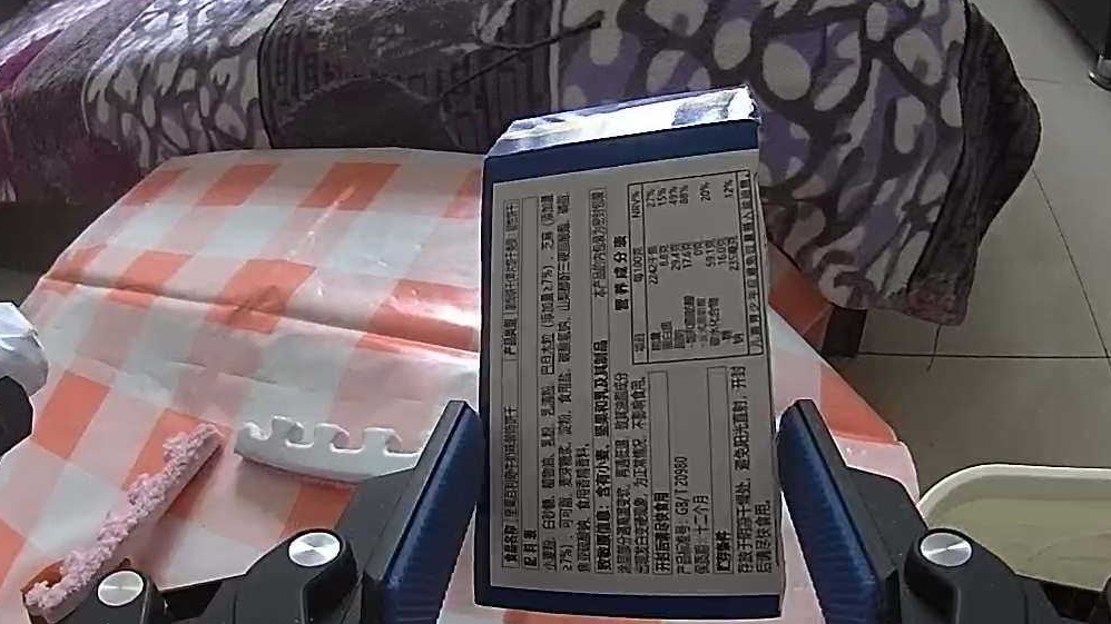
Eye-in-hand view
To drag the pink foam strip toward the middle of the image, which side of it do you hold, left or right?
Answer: right
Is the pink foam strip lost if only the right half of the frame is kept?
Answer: yes
